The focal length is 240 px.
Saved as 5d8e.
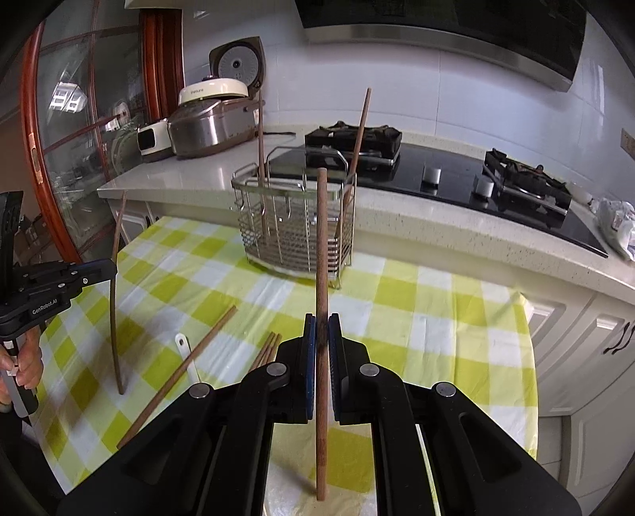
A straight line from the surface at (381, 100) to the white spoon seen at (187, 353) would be 89.1 centimeters long.
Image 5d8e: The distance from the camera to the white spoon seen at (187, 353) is 25.6 centimeters.
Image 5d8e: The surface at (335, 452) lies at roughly 17.5 centimeters from the camera.
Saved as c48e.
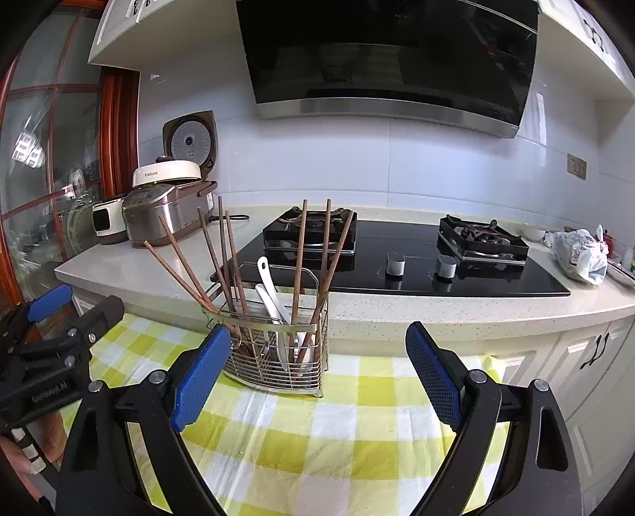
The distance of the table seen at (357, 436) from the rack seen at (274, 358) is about 15.3 centimeters.
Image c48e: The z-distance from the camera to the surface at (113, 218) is 64.7 centimeters.
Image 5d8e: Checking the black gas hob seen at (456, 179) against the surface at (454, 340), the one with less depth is the surface at (454, 340).
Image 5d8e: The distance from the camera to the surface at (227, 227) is 48.3 centimeters.
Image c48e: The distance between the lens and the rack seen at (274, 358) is 29.8 centimeters.
